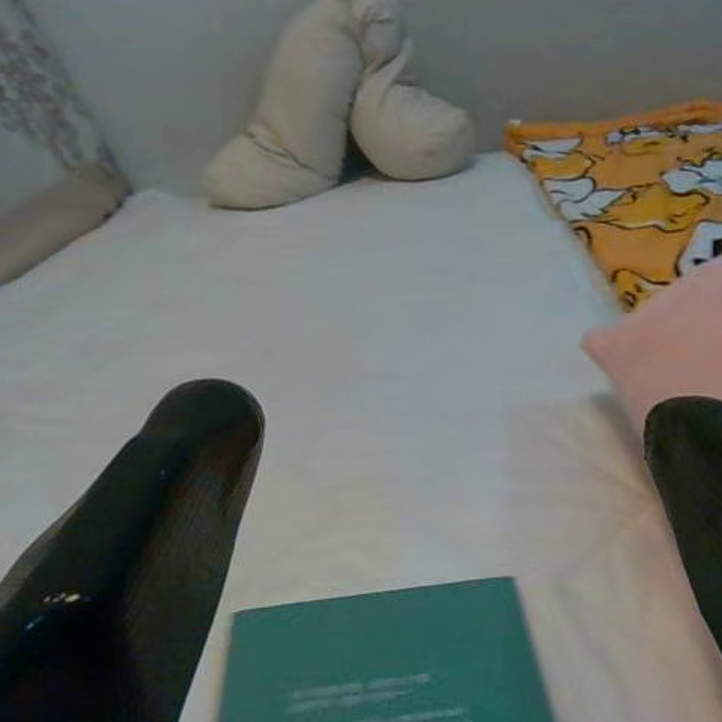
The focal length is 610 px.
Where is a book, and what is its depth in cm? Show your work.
Position in the image: (385, 656)
Edge pixels: (229, 649), (533, 649)
Size in pixels = 533 − 229 = 304 px
Actual size ≈ 15.1 cm
Depth = focal length × actual size / size in pixels = 610 × 15.1 / 304 = 30.3 cm
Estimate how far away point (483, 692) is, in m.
0.267
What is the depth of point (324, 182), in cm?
105.4
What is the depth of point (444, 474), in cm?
40.1
